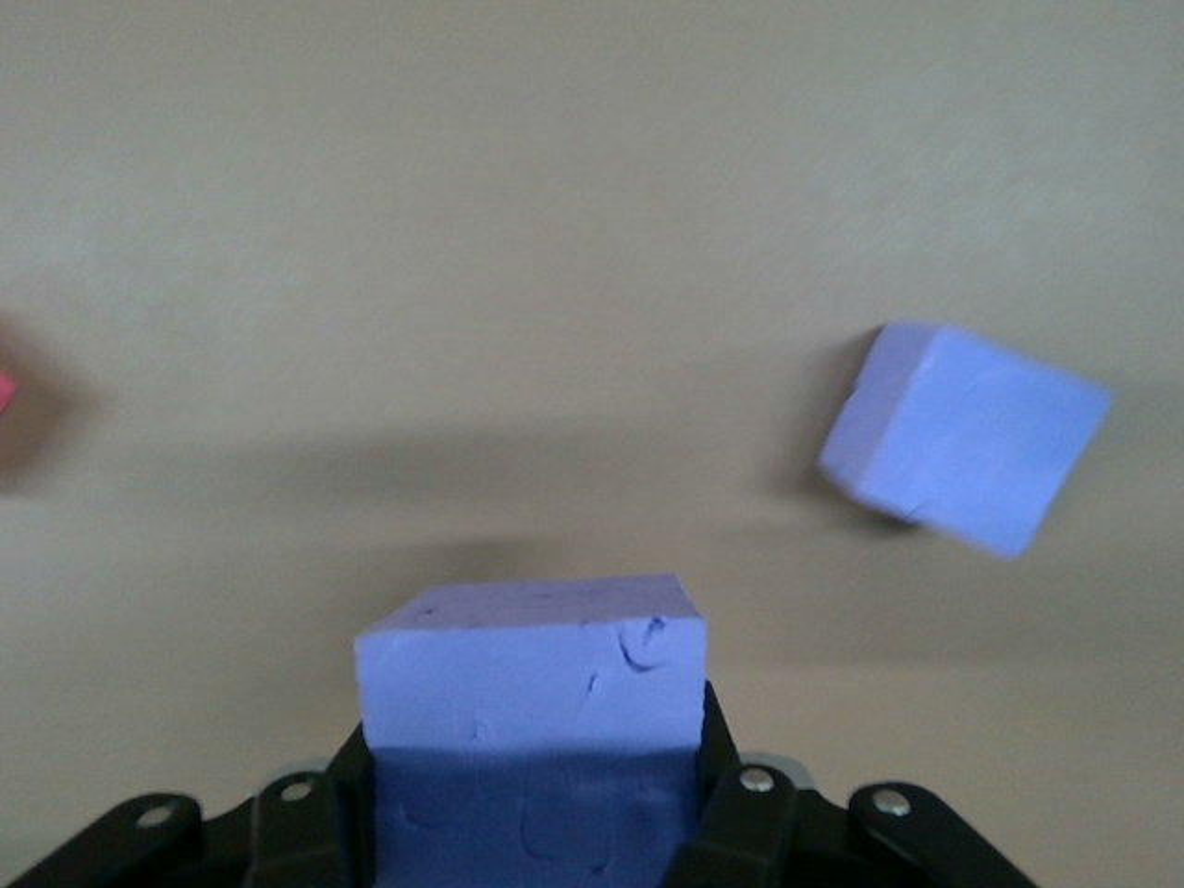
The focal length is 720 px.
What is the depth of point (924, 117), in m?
0.266
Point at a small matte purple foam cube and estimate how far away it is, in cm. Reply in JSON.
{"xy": [531, 711], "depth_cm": 12.4}
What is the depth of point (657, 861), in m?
0.124
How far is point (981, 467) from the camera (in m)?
0.226
